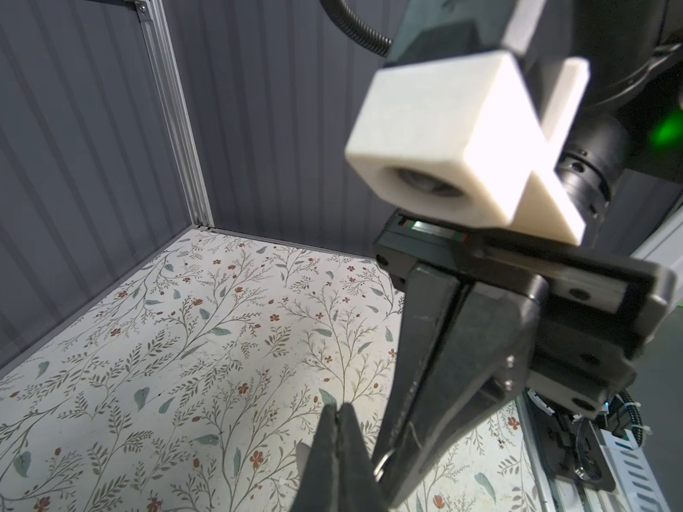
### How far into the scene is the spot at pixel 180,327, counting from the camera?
Maybe 48.0 cm.

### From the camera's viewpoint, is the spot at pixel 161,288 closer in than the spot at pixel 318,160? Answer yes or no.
yes

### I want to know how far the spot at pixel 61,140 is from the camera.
About 45.6 cm from the camera.

